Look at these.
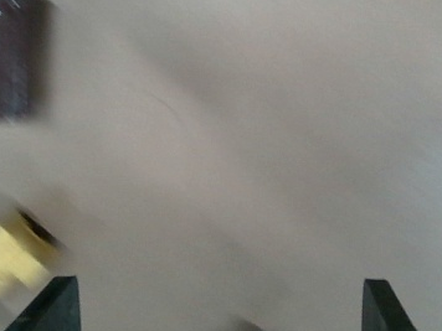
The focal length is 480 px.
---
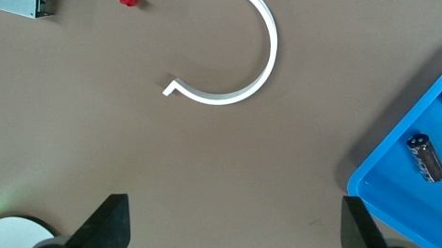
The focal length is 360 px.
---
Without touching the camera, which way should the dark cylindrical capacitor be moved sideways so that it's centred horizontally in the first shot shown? right
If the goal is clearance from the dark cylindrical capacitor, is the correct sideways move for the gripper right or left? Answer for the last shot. left
